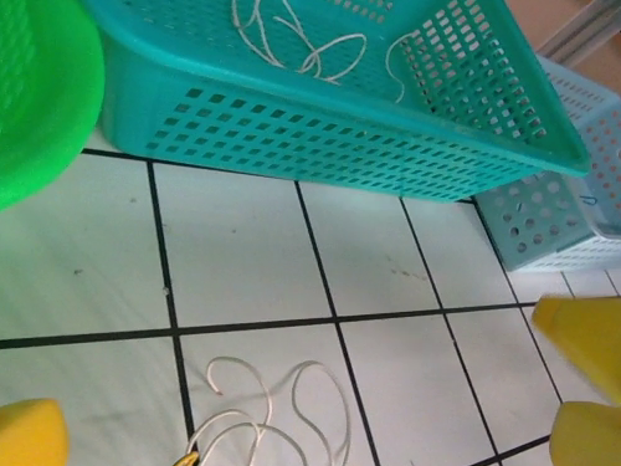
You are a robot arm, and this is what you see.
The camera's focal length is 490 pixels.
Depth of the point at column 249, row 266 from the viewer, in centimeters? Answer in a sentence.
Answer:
The camera is separated from the point at column 249, row 266 by 27.5 centimeters.
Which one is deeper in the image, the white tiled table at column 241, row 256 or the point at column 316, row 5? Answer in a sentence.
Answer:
Out of the point at column 316, row 5 and the white tiled table at column 241, row 256, the one further from the camera is the point at column 316, row 5.
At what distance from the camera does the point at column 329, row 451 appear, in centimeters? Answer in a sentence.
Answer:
The estimated depth of the point at column 329, row 451 from the camera is 24.6 centimeters.
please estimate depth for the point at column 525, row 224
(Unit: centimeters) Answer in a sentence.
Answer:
The distance from the camera to the point at column 525, row 224 is 40.8 centimeters.
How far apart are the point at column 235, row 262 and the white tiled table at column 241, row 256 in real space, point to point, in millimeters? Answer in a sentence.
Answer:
The vector from the point at column 235, row 262 to the white tiled table at column 241, row 256 has a length of 6 millimeters.
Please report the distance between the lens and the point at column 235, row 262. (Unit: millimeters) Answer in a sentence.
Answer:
Looking through the camera, the point at column 235, row 262 is about 270 millimeters away.
